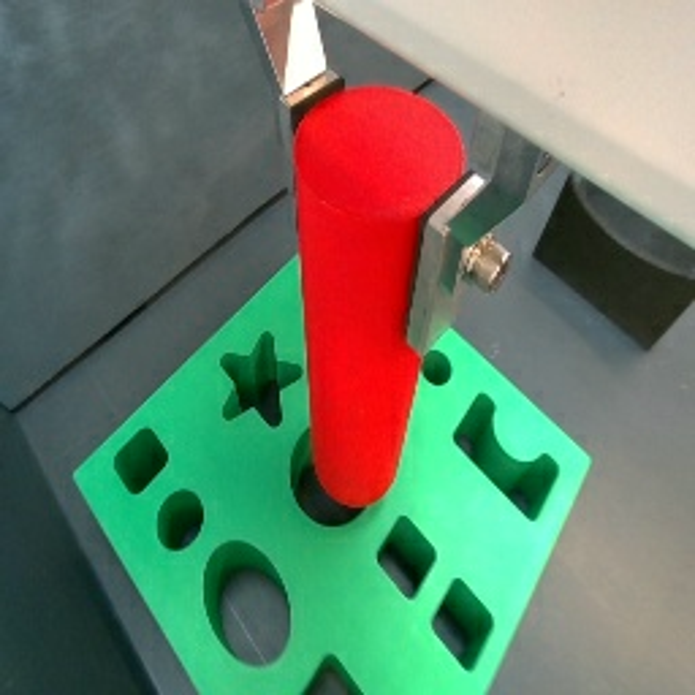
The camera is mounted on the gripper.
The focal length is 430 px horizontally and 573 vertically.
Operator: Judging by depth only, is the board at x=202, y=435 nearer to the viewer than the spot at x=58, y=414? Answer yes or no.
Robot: yes
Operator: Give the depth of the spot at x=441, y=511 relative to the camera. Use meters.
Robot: 0.253m
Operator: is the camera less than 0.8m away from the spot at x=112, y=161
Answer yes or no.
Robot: yes
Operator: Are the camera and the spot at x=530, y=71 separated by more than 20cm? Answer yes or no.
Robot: no
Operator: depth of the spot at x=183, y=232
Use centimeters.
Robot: 37.6cm
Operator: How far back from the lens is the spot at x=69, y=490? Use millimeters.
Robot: 298mm
